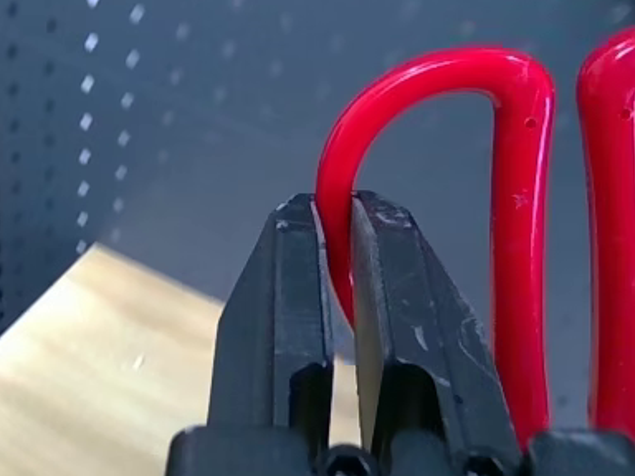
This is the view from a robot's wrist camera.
**Question:** Depth estimate for the red handle at (622, 230), please. Round it.
**Answer:** 11 centimeters

**Question:** Is it the surface at (235, 270) or the surface at (467, 374) that's closer to the camera?
**Answer:** the surface at (467, 374)

**Question:** Estimate the distance from the camera to the surface at (19, 157). Round it.
**Answer:** 38 centimeters

**Question:** Distance of the surface at (453, 417) from the lens? Round it.
**Answer:** 7 centimeters

**Question:** Tell me the distance from the viewpoint to the surface at (622, 108). Round it.
**Answer:** 10 centimeters

**Question:** What's the depth to the surface at (83, 225)? Round it.
**Answer:** 39 centimeters

**Question:** Any idea how far the red handle at (622, 230) is from the surface at (83, 225)? Round it.
**Answer:** 34 centimeters

**Question:** Distance of the surface at (467, 374) relative to the surface at (19, 157)? Round it.
**Answer:** 36 centimeters

